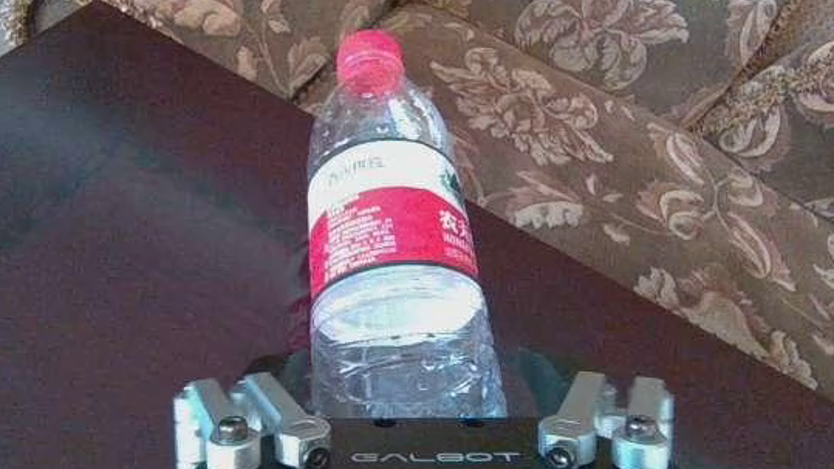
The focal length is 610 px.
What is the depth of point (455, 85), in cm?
100.8
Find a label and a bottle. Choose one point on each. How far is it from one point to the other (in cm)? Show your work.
Label: pixel (384, 201), depth ≈ 21.9 cm
Bottle: pixel (401, 336), depth ≈ 19.4 cm
Difference across the image ≈ 4.4 cm
Depth difference = 21.9 - 19.4 = 2.5 cm
Distance = sqrt(difference across the image^2 + depth difference^2) = sqrt(4.4^2 + 2.5^2) = 5.1 cm
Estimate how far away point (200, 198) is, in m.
0.27
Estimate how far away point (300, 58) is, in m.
0.85
